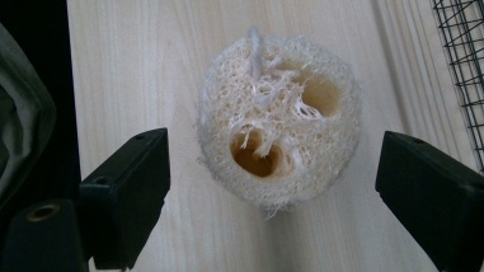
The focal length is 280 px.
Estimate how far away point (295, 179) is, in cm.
9.6
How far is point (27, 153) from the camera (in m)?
0.265
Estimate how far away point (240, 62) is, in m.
0.094
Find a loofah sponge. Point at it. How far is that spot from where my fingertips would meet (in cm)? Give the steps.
Where the fingertips would meet: at (267, 139), depth ≈ 11.2 cm
Loofah sponge: at (278, 113), depth ≈ 9.6 cm
Forward = object depth - fingertip depth = 9.6 - 11.2 = -1.6 cm
Right of the fingertips ≈ 0.3 cm
Down from the fingertips ≈ -1.0 cm
Distance = sqrt(forward^2 + right^2 + down^2) = sqrt((-1.6)^2 + 0.3^2 + (-1.0)^2) = 1.9 cm
